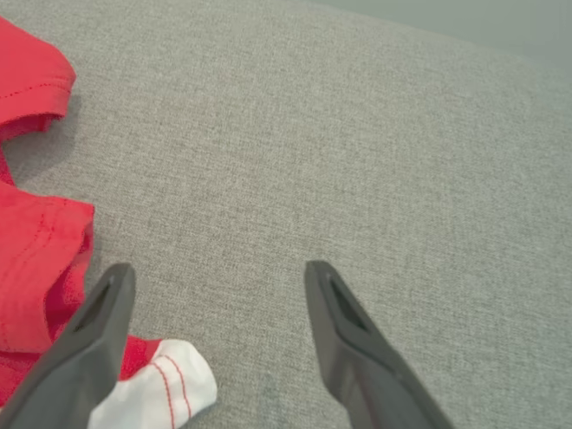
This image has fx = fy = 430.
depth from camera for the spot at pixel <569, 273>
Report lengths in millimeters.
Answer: about 244 mm
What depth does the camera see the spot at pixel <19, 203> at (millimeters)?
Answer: about 148 mm
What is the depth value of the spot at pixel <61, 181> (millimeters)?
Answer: about 183 mm
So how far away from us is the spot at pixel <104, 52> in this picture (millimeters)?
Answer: about 241 mm
